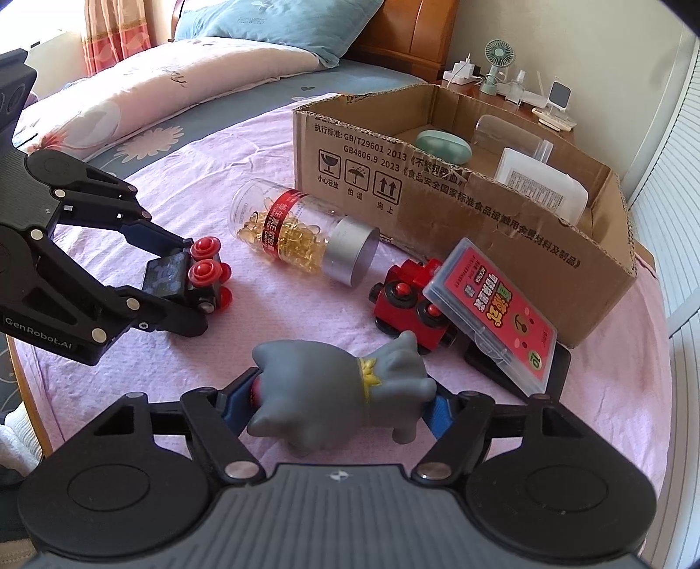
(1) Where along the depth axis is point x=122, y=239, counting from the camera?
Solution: 22.7 cm
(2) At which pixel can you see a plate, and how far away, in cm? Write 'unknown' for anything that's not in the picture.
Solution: unknown
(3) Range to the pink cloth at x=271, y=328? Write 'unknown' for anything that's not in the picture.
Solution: 18.5 cm
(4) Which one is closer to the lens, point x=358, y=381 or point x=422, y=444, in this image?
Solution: point x=358, y=381
